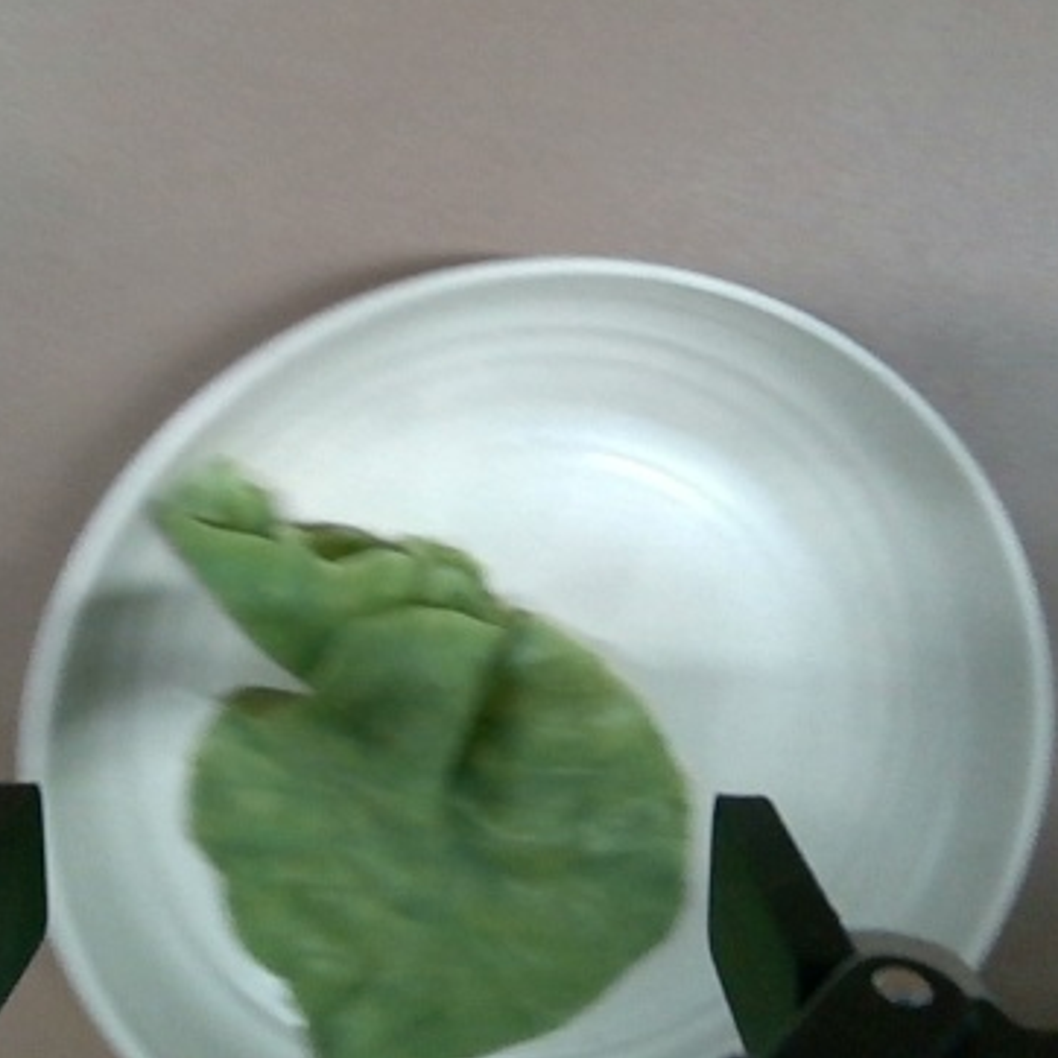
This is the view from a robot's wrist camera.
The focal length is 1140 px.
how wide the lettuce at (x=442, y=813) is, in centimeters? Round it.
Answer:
9 centimeters.
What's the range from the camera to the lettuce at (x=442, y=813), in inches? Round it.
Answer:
9 inches.
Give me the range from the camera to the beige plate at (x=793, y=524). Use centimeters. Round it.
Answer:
23 centimeters.
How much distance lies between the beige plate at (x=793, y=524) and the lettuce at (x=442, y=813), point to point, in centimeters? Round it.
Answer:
9 centimeters.
